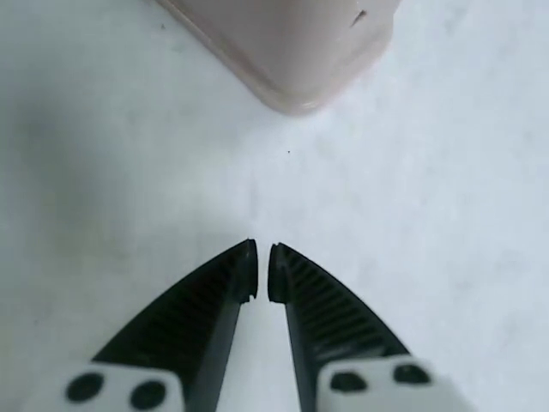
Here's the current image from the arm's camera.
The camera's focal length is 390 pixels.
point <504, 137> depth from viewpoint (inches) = 6.6
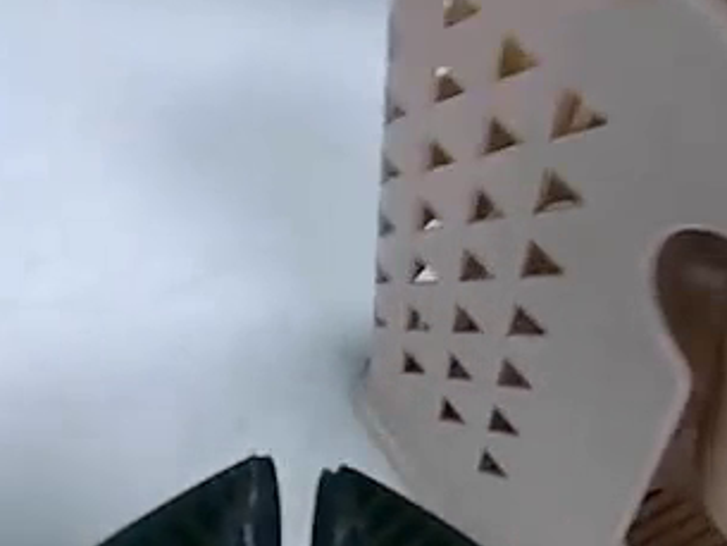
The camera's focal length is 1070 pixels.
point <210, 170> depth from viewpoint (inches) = 13.4
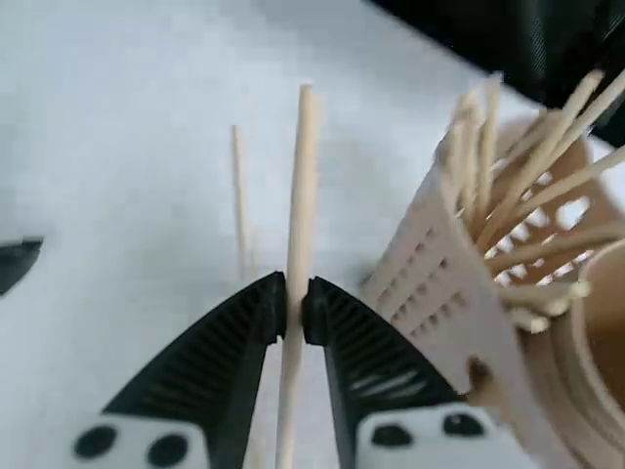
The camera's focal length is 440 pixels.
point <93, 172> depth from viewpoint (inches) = 13.7
